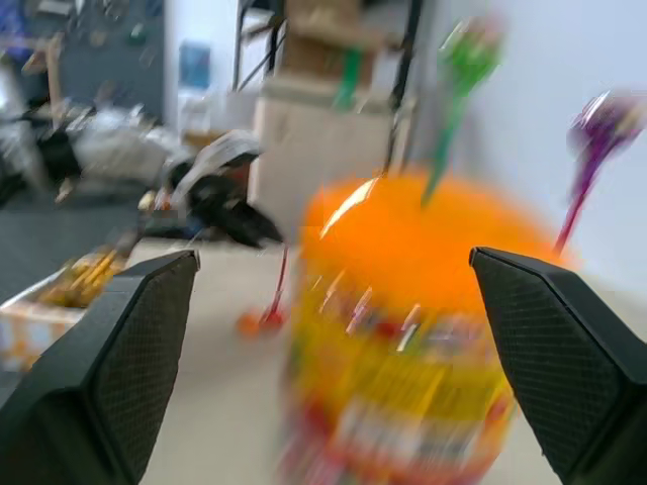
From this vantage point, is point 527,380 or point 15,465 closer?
point 15,465

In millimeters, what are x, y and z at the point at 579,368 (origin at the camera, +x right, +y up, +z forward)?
(42, -21, 64)

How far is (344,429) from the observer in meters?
0.20

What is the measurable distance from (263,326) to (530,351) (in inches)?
15.24

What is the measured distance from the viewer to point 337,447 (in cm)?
20.9

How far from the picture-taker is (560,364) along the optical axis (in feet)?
0.22

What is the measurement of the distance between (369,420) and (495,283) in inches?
5.05

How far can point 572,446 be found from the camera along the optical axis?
0.07 meters

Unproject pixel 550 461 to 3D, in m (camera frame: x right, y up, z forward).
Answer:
(0.042, -0.040, 0.072)

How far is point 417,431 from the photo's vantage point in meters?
0.19

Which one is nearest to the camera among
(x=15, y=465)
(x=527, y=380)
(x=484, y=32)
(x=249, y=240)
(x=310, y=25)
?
(x=15, y=465)

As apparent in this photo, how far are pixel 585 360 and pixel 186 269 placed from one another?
83mm

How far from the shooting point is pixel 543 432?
0.241ft

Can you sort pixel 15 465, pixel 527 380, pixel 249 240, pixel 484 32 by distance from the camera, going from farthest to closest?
pixel 249 240 → pixel 484 32 → pixel 527 380 → pixel 15 465

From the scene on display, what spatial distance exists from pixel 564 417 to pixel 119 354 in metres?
0.07

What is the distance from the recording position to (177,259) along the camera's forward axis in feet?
0.30

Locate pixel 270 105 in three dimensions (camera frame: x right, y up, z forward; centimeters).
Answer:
(-11.9, 34.2, 100.1)

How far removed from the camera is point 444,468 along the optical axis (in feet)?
0.65

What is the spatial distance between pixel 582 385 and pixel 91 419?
75 mm

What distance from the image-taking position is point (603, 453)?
0.199ft

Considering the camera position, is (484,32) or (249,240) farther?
(249,240)

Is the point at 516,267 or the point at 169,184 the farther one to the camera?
the point at 169,184

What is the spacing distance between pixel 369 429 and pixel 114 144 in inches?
13.98
